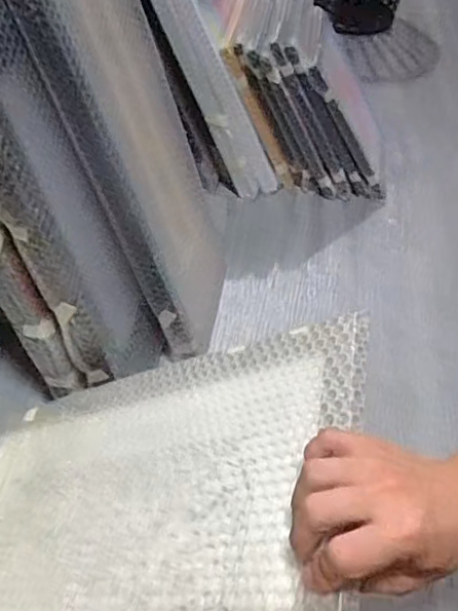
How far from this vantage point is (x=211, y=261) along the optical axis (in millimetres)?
918

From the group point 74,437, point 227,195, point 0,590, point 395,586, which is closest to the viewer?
point 395,586

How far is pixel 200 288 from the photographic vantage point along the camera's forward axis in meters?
0.89

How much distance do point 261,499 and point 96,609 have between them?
6.31 inches

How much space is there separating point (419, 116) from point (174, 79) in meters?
0.69

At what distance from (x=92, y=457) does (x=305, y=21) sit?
874 mm

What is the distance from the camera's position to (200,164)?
109.4 centimetres

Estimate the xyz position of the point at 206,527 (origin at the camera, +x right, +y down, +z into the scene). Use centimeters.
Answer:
(-1.6, 16.1, 47.6)

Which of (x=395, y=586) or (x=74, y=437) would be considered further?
(x=74, y=437)

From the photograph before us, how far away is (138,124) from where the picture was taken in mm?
683

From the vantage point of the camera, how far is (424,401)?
86.5 cm

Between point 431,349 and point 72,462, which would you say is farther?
point 431,349

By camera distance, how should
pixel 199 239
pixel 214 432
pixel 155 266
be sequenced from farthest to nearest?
pixel 199 239 > pixel 155 266 > pixel 214 432

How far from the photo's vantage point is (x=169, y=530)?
0.50 metres

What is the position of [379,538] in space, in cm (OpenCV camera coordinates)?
(8.3, 12.6, 35.6)

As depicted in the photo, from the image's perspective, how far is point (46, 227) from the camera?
577 mm

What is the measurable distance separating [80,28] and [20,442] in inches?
18.20

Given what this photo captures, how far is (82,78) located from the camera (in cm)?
55.2

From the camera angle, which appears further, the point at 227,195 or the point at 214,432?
the point at 227,195

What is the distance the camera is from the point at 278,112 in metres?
1.01

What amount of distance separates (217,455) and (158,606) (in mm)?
111

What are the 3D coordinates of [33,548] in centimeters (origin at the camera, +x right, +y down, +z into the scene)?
(-17.9, 21.9, 59.6)

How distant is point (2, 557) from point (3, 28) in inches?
19.17
